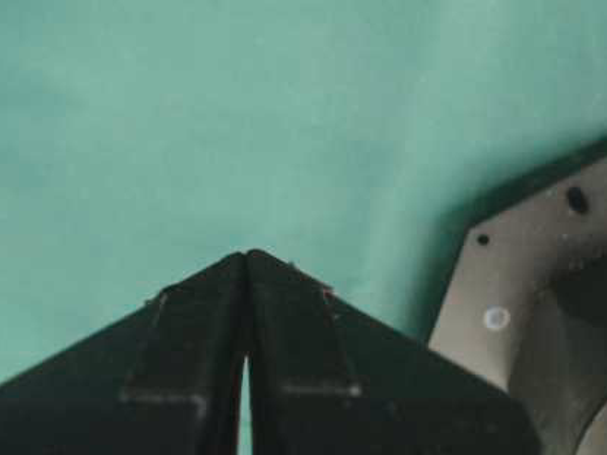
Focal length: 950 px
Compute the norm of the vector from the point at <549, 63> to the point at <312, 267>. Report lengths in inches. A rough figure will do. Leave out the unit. 5
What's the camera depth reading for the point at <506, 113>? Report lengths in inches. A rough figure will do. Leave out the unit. 15
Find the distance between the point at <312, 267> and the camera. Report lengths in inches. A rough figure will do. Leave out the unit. 16
